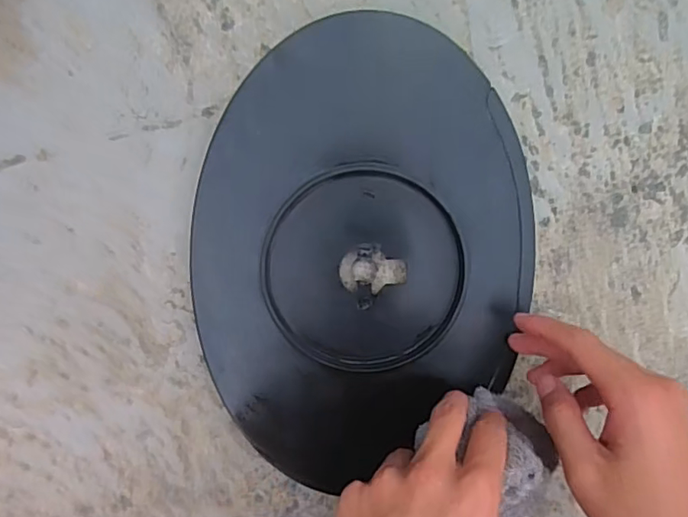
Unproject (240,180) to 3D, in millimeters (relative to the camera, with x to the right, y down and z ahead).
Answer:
(-64, -48, 356)

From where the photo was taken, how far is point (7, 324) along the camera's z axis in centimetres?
37.8

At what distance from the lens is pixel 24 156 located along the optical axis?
369 millimetres

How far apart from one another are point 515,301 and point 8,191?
33.5cm

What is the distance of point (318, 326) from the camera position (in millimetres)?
370

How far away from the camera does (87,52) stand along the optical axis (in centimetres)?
36.6

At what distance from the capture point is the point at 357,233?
0.371 metres

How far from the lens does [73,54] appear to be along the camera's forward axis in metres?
0.365

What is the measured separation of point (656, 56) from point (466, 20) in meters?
0.129

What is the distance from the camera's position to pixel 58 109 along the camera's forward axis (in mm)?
367

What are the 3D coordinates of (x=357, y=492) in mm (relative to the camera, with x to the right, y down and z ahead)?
(7, 119, 278)

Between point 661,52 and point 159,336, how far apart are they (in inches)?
15.03

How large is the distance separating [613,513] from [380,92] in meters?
0.269

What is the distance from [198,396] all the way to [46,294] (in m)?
0.119

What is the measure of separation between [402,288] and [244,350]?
0.113 metres

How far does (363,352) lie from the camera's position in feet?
1.229

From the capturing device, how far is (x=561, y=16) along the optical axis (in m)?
0.369

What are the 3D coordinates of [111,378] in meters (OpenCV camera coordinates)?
(-0.158, 0.083, 0.383)
